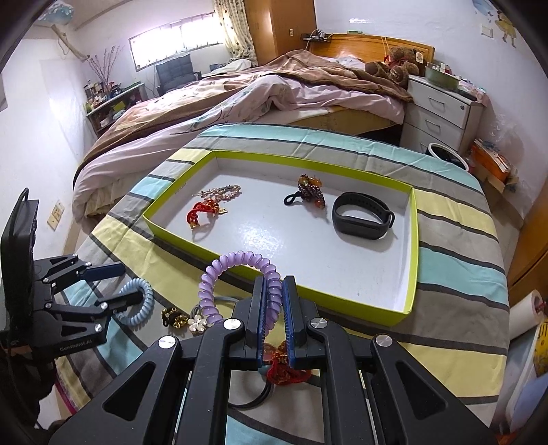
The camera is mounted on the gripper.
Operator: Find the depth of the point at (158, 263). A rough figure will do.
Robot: 21 centimetres
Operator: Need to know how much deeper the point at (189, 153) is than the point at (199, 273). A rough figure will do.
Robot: 17 centimetres
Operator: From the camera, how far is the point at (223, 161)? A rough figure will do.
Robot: 30 centimetres
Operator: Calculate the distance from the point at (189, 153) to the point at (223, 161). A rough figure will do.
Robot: 12 centimetres
